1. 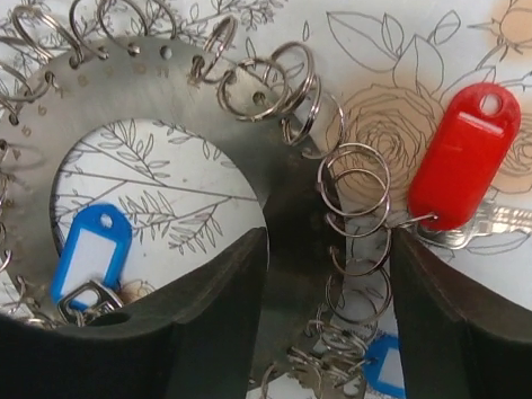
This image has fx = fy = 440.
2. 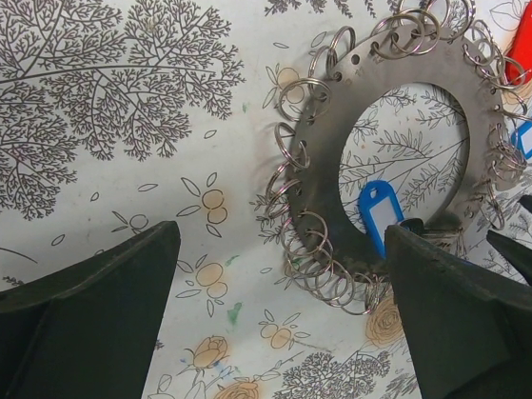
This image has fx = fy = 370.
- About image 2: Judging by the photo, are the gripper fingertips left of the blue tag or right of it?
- Left.
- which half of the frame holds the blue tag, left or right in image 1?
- Left.
